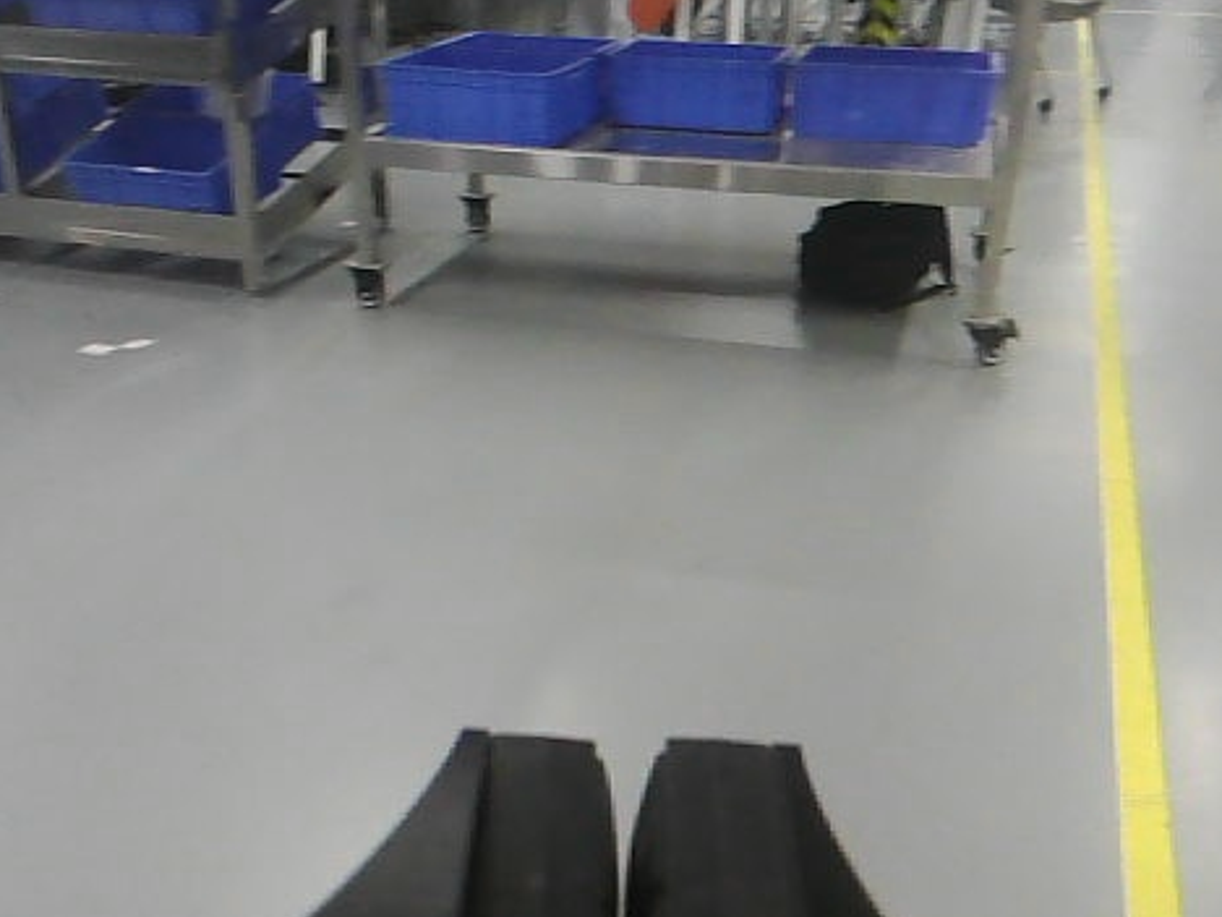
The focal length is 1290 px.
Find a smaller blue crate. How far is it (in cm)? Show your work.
Position in the image: (471, 90)
Edge pixels: (386, 81), (603, 95)
Size in pixels = sqrt((603 - 386)^2 + (95 - 81)^2) = 217 px
True size ≈ 50.1 cm
Depth = focal length * true size / size in pixels = 1290 * 50.1 / 217 = 297.8 cm
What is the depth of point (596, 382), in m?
2.606
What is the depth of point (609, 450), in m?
2.331
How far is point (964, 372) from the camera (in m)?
2.649
